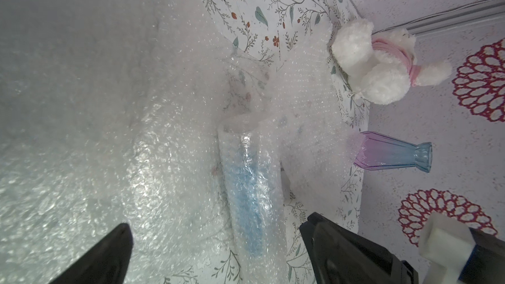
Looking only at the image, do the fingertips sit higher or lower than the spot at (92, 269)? higher
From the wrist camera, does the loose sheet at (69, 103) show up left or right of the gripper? left
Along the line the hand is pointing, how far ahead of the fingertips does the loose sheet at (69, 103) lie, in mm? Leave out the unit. 79
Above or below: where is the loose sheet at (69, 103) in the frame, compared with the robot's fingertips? above
